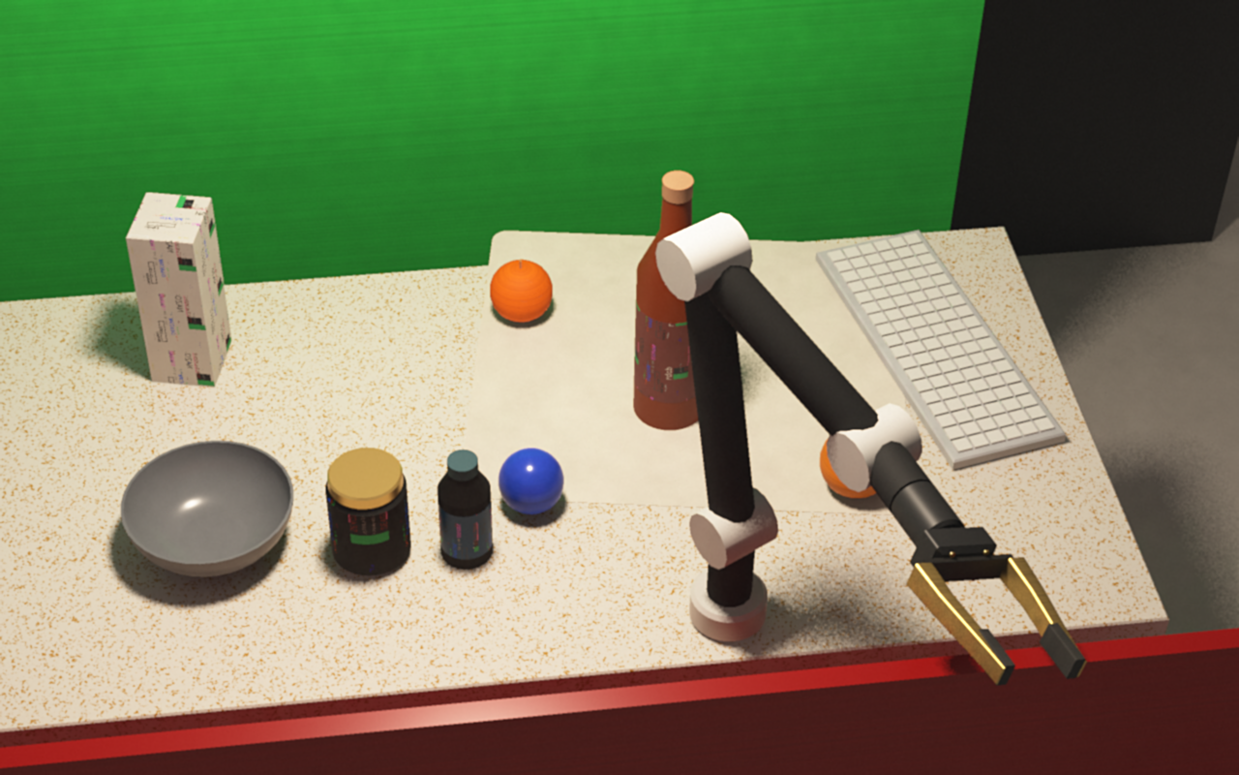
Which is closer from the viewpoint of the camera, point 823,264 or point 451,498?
point 451,498

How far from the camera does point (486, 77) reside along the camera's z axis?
2547 mm

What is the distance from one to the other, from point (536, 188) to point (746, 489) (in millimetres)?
817

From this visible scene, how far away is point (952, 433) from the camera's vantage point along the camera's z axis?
224.5 centimetres

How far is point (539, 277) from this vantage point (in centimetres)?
235.5

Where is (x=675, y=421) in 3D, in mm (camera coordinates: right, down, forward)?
(58, 36, 2259)

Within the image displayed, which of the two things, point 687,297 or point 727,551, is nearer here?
point 687,297

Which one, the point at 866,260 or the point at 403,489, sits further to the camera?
the point at 866,260

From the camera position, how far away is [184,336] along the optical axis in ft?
7.42

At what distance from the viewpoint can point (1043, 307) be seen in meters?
3.48

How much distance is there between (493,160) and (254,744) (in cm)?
110.1

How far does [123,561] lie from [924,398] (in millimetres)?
843

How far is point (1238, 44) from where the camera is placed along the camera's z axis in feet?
10.91

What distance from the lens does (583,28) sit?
8.262 feet

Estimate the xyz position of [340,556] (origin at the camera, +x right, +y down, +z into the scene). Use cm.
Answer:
(-27.2, 16.5, 210.2)

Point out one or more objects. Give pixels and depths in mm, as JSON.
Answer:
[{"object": "keyboard", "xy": [939, 350], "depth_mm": 2340}, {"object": "bottle", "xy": [465, 512], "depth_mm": 2065}]

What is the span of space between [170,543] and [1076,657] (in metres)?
0.92

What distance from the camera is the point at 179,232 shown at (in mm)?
2182
